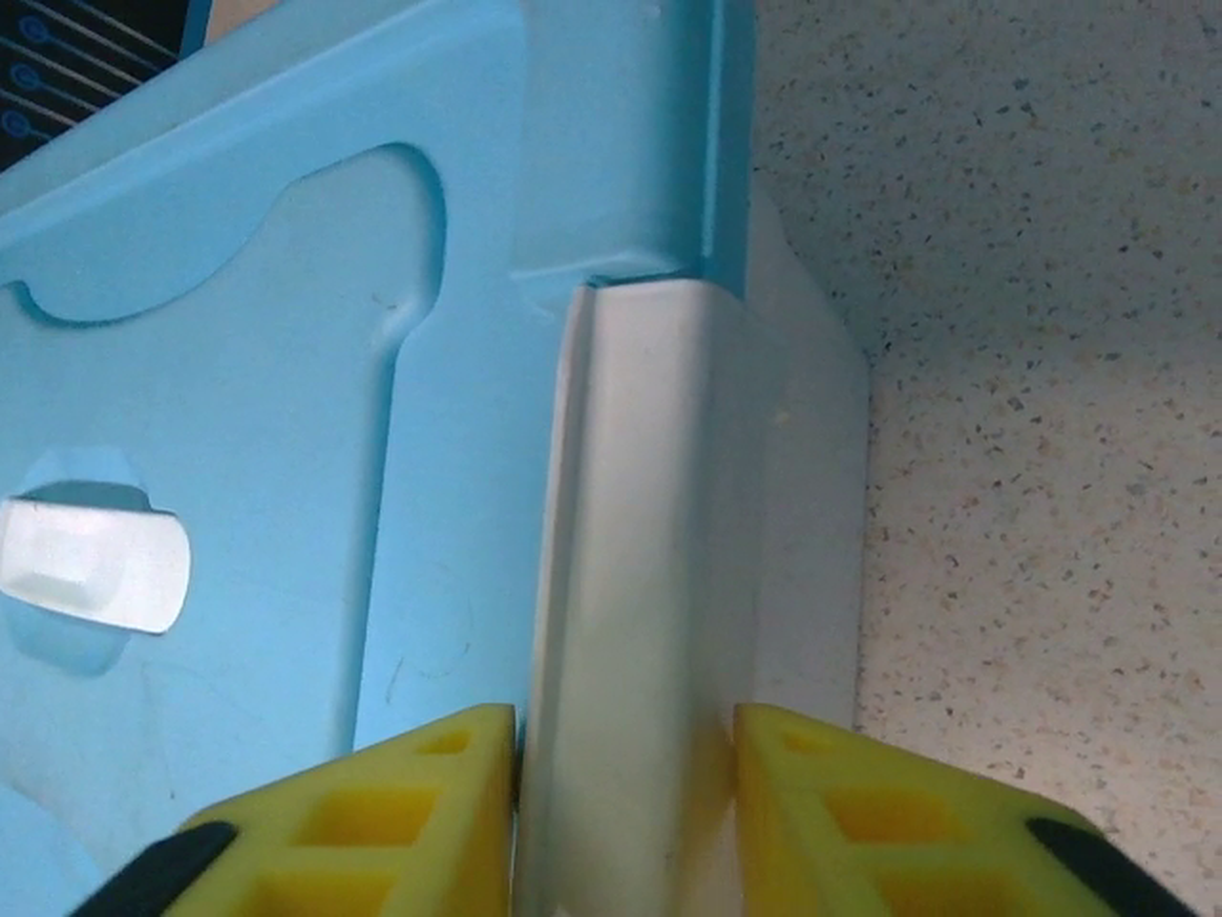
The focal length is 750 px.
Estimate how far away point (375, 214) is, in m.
0.126
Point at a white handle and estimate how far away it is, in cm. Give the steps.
Position in the image: (83, 562)
Endpoints: (87, 617), (98, 508)
Apparent size = sqrt((98 - 87)^2 + (617 - 508)^2) = 110 px
Physical size ≈ 2.5 cm
Distance = focal length * physical size / apparent size = 750 * 2.5 / 110 = 17.0 cm
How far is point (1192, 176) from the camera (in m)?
0.206
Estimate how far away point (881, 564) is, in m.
0.242
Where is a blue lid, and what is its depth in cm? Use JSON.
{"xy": [291, 272], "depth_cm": 13.9}
